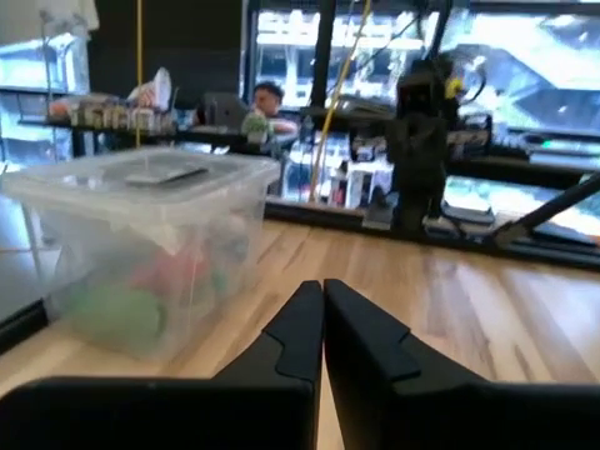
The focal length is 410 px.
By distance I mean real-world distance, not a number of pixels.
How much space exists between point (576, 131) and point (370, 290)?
134.24 inches

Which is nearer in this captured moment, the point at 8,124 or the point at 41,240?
the point at 41,240

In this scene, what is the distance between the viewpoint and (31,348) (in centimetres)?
37.1

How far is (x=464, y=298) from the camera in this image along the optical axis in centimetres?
53.5

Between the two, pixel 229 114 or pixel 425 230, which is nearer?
pixel 425 230

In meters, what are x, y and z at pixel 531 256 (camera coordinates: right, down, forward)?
(0.379, 0.053, 0.686)

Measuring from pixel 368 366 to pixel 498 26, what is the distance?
3671 millimetres

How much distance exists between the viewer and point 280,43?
330.4 centimetres

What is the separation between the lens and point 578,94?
3.117m

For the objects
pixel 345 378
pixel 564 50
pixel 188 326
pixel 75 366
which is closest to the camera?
pixel 345 378

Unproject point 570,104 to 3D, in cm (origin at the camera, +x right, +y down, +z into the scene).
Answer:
(201.3, -90.0, 314.4)

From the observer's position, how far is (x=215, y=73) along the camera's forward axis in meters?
3.479

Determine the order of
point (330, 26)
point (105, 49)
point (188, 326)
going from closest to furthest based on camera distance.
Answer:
1. point (188, 326)
2. point (330, 26)
3. point (105, 49)

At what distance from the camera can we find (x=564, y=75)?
3.096 metres

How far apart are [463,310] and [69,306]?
446 mm

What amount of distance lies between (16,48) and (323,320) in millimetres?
4885

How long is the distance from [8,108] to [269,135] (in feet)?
10.908

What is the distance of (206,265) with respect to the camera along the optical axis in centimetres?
42.3

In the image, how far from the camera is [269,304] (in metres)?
0.480

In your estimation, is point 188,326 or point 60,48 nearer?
point 188,326

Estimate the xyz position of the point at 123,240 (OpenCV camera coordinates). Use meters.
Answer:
(-0.161, 0.014, 0.357)

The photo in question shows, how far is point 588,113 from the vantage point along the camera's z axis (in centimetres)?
313.8

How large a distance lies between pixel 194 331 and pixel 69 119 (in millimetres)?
2511
